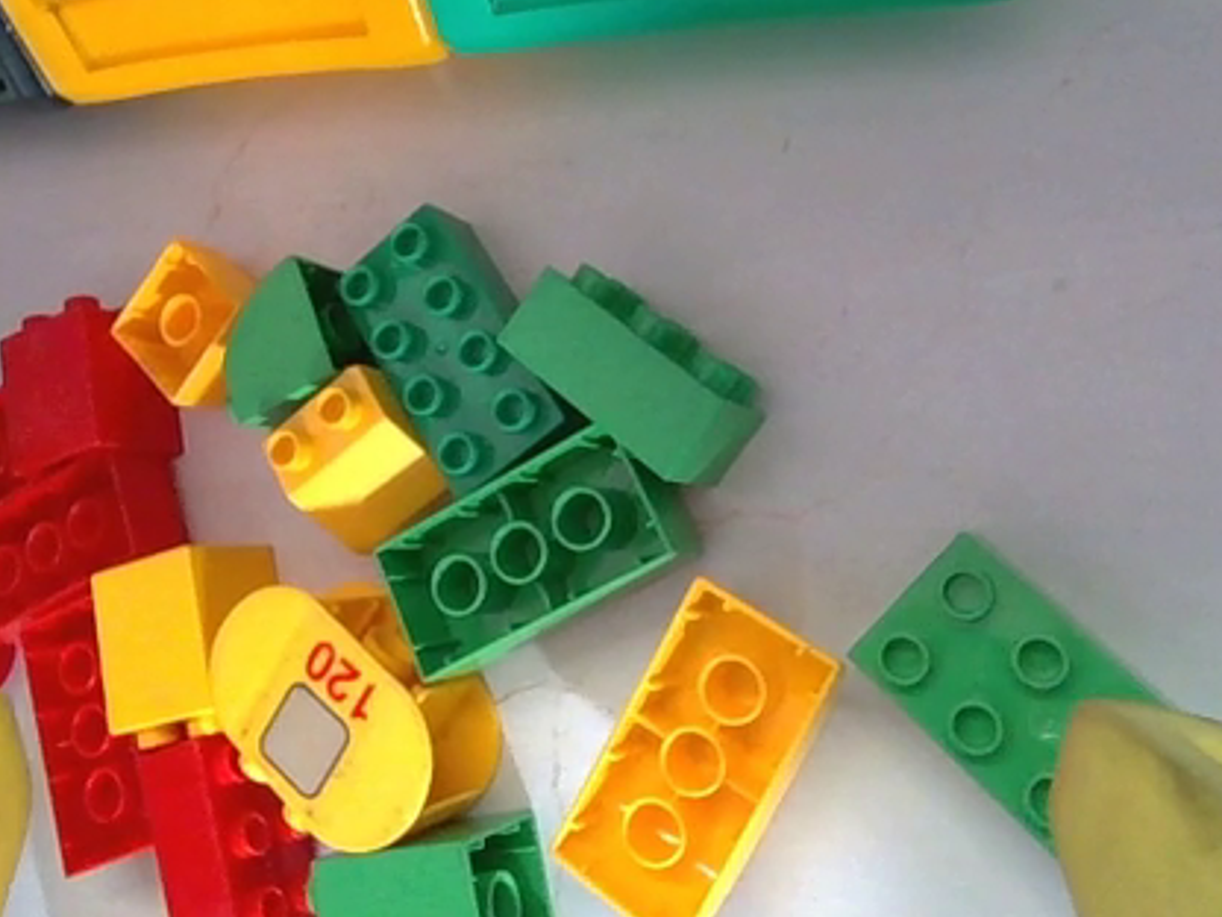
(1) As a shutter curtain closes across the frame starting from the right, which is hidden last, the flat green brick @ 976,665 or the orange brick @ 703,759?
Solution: The orange brick
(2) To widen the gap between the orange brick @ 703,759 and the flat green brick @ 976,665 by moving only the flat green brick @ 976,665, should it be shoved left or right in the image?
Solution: Right
